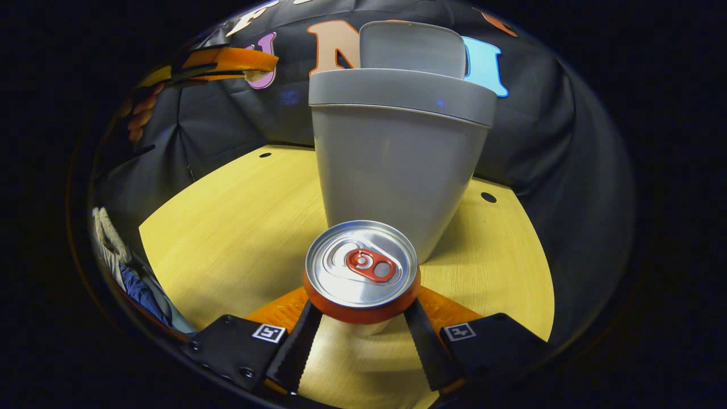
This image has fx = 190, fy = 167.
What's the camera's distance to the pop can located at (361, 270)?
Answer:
I'd say 9 centimeters.
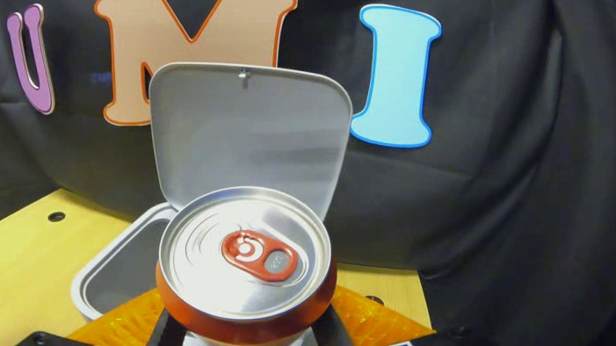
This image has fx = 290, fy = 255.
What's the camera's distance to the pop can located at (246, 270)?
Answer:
I'd say 8 centimeters.
